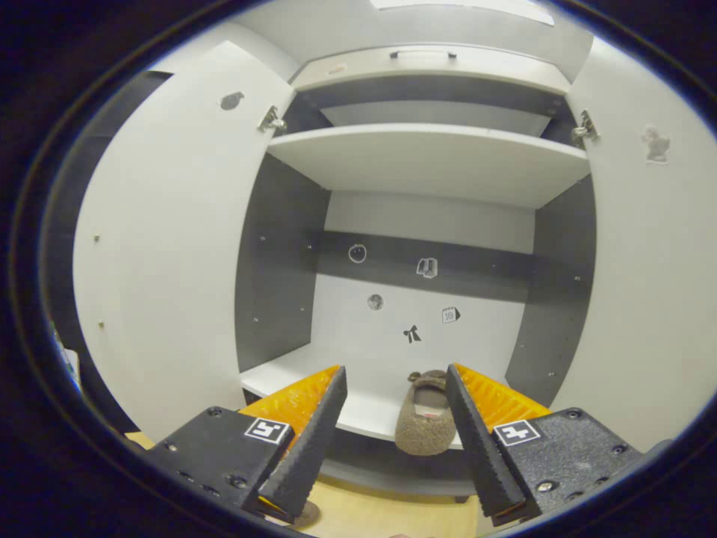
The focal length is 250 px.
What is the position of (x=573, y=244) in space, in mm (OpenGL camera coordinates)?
(293, 42, -228)

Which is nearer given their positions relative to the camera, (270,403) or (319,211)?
(270,403)

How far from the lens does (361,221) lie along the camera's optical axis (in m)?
0.539

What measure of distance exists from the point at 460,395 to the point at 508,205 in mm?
471

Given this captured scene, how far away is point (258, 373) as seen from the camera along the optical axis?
0.379 meters

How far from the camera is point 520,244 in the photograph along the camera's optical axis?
411mm

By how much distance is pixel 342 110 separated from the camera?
0.392m

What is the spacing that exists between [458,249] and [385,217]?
17.8 centimetres

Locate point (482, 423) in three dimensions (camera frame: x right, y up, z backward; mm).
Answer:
(50, -76, -71)

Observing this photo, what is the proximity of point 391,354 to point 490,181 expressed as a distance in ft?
1.496

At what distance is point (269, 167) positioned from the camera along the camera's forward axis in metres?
0.351

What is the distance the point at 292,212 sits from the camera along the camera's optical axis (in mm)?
446

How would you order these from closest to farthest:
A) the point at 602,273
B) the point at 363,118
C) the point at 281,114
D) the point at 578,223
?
1. the point at 602,273
2. the point at 578,223
3. the point at 281,114
4. the point at 363,118

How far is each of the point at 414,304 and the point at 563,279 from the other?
1.017 feet

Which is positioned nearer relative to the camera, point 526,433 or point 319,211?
point 526,433

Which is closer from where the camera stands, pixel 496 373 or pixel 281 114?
pixel 281 114

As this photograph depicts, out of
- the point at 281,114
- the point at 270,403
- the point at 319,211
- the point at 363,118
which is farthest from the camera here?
the point at 319,211

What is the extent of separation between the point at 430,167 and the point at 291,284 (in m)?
0.365

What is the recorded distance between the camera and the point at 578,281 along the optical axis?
0.207 meters

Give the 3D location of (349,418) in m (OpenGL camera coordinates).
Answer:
(-0.024, -0.246, -0.287)

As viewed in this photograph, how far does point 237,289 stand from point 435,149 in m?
0.368

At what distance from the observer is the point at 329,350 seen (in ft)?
1.820

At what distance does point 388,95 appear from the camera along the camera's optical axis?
0.321 metres
